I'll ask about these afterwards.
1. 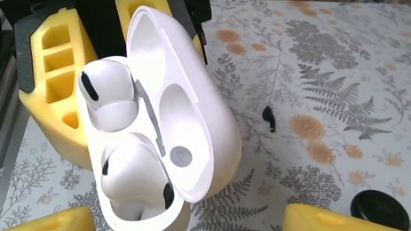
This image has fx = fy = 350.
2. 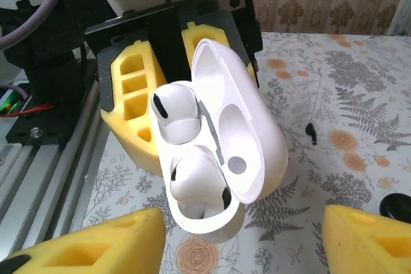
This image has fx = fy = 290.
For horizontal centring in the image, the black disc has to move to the left.
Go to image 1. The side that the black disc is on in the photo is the right.
